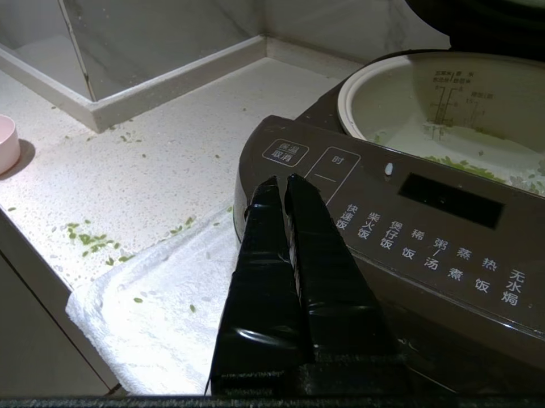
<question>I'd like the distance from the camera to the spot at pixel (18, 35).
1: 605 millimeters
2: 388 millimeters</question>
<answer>1</answer>
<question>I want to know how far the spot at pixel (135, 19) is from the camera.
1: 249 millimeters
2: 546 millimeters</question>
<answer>2</answer>
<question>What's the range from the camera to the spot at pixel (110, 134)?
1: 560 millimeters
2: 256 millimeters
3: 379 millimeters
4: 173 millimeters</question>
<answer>1</answer>
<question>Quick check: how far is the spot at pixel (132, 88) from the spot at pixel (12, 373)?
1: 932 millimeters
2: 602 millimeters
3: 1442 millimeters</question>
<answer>2</answer>
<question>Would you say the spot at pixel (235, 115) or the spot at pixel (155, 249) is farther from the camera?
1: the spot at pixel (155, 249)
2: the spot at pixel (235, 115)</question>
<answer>2</answer>
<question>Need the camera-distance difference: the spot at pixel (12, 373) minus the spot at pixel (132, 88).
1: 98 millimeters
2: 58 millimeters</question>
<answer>1</answer>
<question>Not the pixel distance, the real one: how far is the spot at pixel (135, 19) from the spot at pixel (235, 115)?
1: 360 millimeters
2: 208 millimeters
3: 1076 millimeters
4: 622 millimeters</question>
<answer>2</answer>
